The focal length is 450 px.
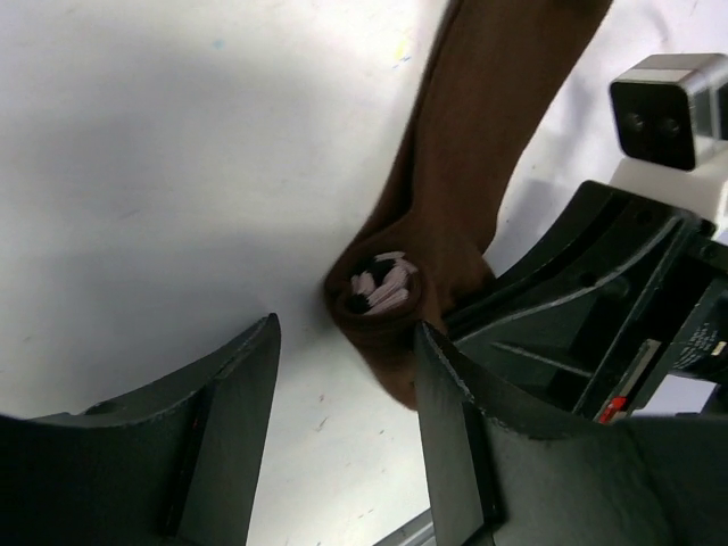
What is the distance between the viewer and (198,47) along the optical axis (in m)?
0.106

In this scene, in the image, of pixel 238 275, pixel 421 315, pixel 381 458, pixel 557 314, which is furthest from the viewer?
pixel 381 458

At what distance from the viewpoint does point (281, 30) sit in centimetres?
11.8

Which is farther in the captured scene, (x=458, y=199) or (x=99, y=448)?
(x=458, y=199)

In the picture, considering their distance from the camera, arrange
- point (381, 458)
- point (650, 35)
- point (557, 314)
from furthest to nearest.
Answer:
point (650, 35) > point (381, 458) > point (557, 314)

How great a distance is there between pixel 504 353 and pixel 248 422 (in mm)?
116

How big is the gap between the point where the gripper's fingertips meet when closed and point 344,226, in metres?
0.037

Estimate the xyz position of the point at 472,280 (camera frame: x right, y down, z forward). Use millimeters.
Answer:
(50, 2, 201)

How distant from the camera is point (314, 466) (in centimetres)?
19.9

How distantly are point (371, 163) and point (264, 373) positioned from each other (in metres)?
0.080

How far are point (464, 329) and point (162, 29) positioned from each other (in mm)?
144

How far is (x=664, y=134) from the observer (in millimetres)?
194

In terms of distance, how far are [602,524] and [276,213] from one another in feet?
0.387

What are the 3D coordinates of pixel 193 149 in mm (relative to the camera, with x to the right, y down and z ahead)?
(-43, -33, 114)

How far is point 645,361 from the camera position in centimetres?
18.6

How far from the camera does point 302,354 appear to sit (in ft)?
0.552

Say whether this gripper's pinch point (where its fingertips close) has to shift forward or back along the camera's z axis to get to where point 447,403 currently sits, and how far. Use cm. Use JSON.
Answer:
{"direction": "back", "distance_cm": 6.0}

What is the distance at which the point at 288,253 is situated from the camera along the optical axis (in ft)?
0.482

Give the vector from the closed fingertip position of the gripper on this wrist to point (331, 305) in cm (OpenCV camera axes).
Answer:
(-0.5, -0.7, 1.2)

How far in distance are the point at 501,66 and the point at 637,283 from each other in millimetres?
104

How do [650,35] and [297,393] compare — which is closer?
[297,393]

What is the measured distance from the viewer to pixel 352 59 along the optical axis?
137 mm

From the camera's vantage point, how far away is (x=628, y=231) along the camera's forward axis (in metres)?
0.180

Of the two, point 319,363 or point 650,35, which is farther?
point 650,35

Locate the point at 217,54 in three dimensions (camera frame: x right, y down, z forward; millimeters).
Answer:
(-36, -55, 110)

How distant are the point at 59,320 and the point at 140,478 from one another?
0.066m

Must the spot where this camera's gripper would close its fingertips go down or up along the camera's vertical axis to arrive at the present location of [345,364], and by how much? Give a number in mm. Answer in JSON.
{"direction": "down", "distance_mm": 20}
